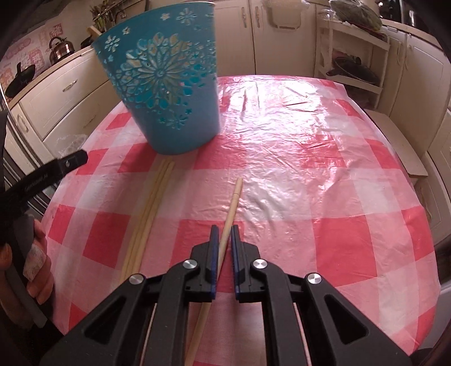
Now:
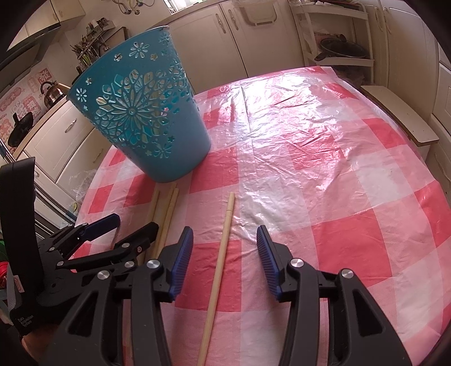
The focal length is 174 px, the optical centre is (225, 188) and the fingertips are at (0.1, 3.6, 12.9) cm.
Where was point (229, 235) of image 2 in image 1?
[234, 216]
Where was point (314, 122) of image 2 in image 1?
[321, 129]
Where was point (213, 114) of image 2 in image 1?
[225, 100]
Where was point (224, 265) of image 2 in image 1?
[226, 244]
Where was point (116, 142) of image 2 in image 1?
[130, 102]
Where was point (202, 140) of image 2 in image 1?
[214, 120]
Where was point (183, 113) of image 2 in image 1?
[206, 89]
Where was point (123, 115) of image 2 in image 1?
[149, 74]
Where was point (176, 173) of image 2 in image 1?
[181, 148]
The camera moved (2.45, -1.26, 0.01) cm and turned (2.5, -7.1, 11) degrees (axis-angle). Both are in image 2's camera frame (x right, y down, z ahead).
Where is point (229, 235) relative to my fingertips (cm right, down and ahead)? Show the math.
In image 1: (234, 216)
Lens distortion: small
Corrected for the turn = (234, 216) rotated by (-2.5, 7.1, -11) degrees = (262, 220)
Disparity in x = 262 − 229 = 33 px
Pixels from centre = 262 − 225 = 37 px
Depth = (focal length × move right − pixels from centre × move ahead) / disparity = (174 × 2.45 − 37 × 0.01) / 33 = (426.3 − 0.37) / 33 = 425.93 / 33 = 12.9 cm
Right of the camera = (x − centre x) × depth / focal length = (229 − 225) × 12.9 / 174 = 0.3 cm
Down from the camera = (y − centre y) × depth / focal length = (235 − 188) × 12.9 / 174 = 3.5 cm
Offset = (right, down, depth) − fingertips = (0.3, 3.5, 12.9) − (0.1, 3.6, 12.9) = (0.2, -0.1, 0.0) cm
If I closed now, would that point be between the fingertips? yes
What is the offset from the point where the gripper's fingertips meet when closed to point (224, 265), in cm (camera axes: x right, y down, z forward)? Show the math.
In image 1: (226, 244)
Lens distortion: small
Corrected for the turn = (226, 244) rotated by (-2.5, 7.1, -11) degrees = (260, 250)
Disparity in x = 260 − 224 = 36 px
Pixels from centre = 260 − 225 = 35 px
Depth = (focal length × move right − pixels from centre × move ahead) / disparity = (174 × 2.45 − 35 × 0.01) / 36 = (426.3 − 0.35) / 36 = 425.95 / 36 = 11.8 cm
Right of the camera ≈ -0.1 cm
Down from the camera ≈ 5.6 cm
Offset = (right, down, depth) − fingertips = (-0.1, 5.6, 11.8) − (0.1, 3.6, 12.9) = (-0.2, 2.0, -1.1) cm
If I closed now, would that point be between the fingertips? maybe
